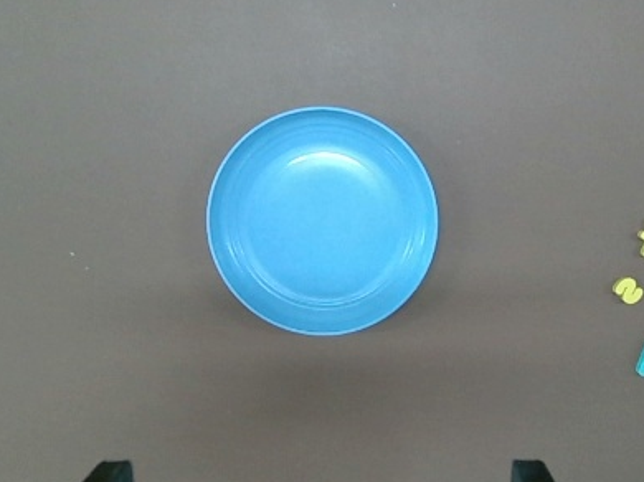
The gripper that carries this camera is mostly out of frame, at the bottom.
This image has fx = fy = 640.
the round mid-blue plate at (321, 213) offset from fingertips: Left: 2.9cm, up: 4.4cm and forward: 40.5cm.
